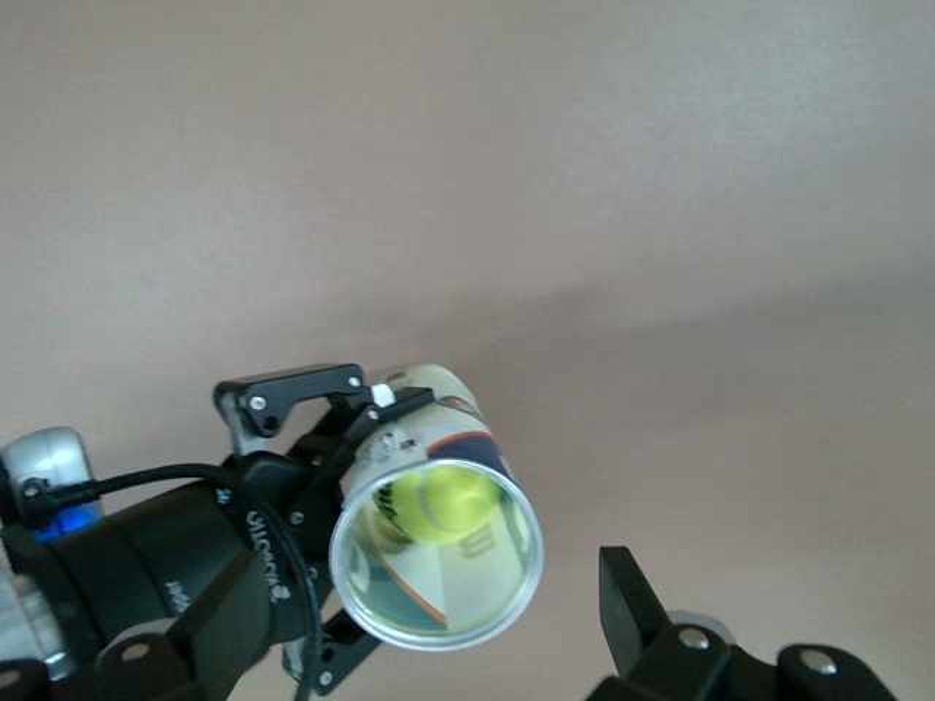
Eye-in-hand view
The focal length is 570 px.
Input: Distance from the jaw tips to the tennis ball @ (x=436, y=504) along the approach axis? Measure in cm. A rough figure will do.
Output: That'd be 6cm.
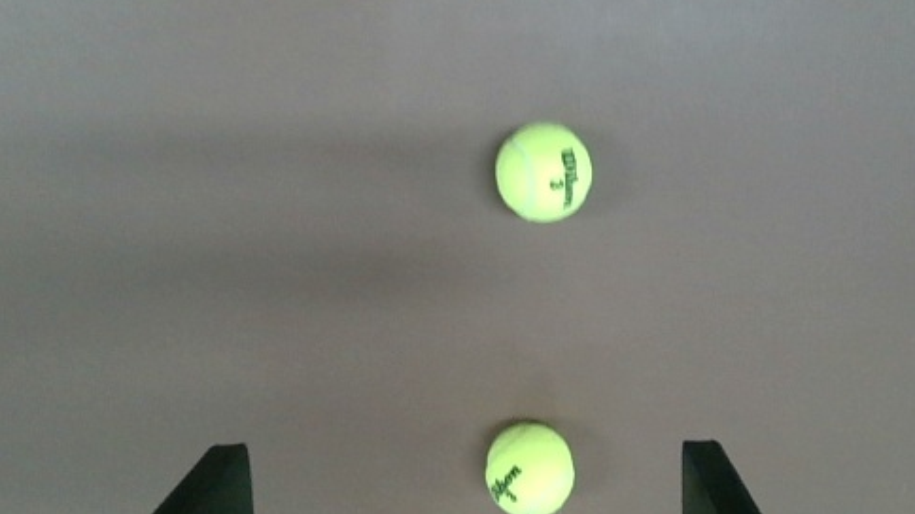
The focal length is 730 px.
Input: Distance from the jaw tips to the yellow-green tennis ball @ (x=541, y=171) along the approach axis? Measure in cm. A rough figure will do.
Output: That'd be 33cm.
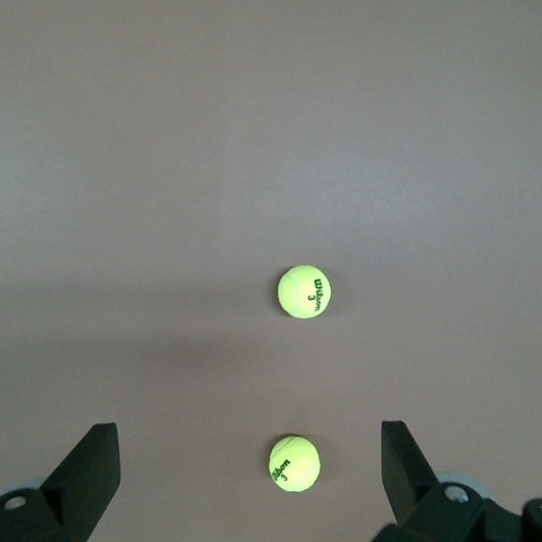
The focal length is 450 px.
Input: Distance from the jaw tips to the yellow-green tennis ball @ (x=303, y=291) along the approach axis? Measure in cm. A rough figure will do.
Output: That'd be 38cm.
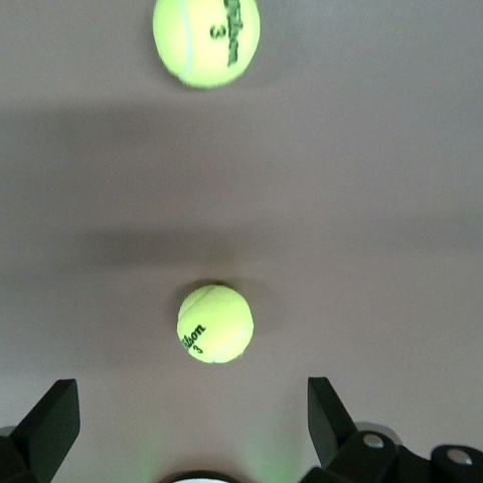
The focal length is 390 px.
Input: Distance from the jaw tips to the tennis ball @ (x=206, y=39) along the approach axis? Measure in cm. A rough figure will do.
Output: That'd be 8cm.
